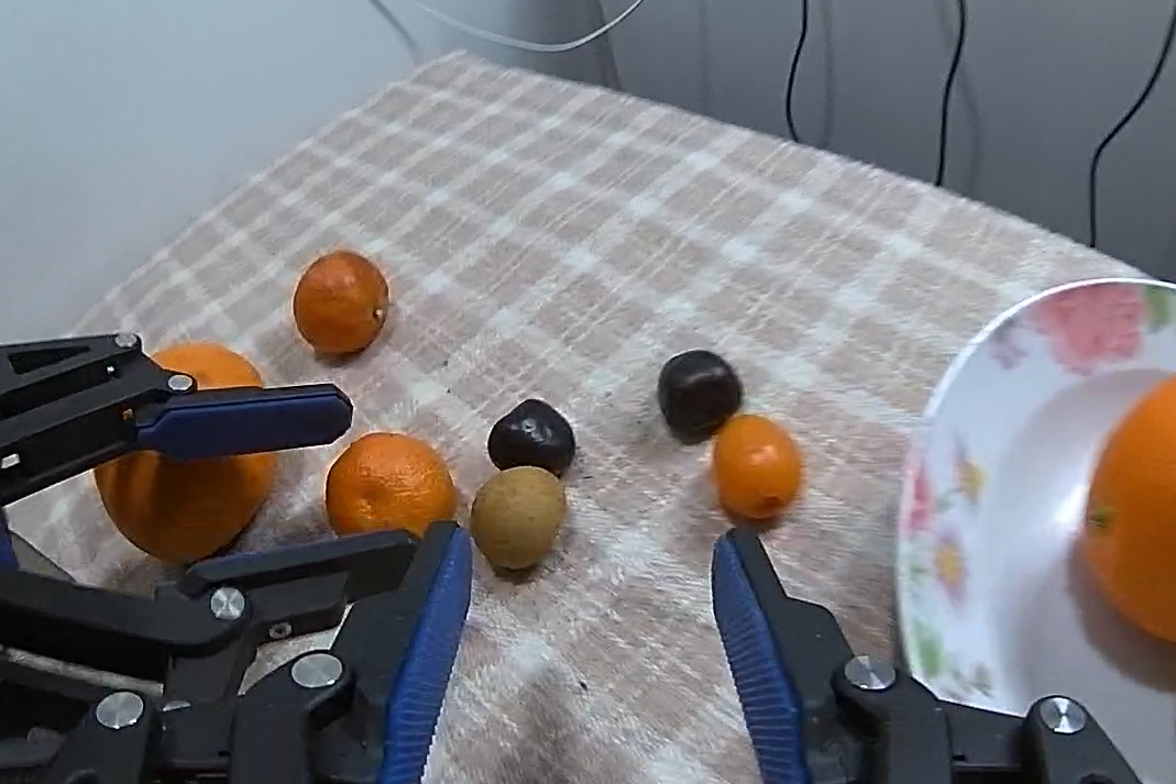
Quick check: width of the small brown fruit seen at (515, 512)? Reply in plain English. Around 0.9 in across.
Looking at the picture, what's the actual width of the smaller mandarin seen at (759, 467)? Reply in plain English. 0.9 in, roughly.
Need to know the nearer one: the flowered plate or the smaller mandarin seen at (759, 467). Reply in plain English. I'd say the flowered plate.
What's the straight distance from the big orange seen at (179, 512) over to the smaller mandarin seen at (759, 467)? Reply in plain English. I'd say 6.6 in.
